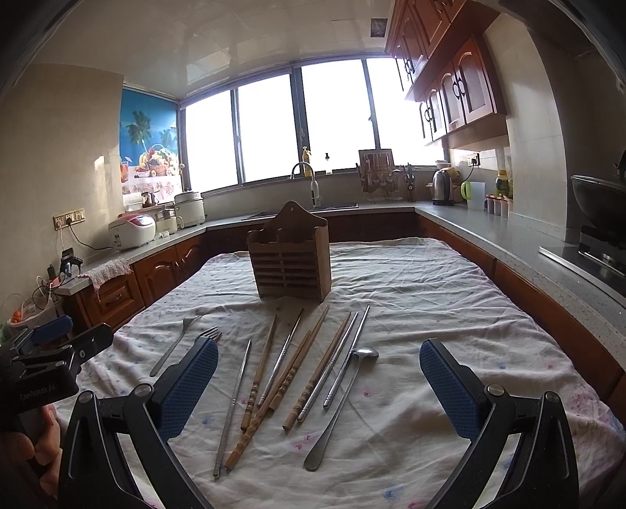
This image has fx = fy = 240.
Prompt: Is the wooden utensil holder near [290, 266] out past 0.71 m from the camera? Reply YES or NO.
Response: NO.

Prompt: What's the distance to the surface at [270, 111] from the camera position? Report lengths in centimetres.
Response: 193.9

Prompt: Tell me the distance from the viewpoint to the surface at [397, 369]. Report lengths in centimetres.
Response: 25.3

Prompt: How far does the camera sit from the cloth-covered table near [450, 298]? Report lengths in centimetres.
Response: 38.7

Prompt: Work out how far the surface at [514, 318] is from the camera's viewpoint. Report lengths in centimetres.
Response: 27.8

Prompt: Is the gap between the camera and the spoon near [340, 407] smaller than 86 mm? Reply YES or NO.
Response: NO.

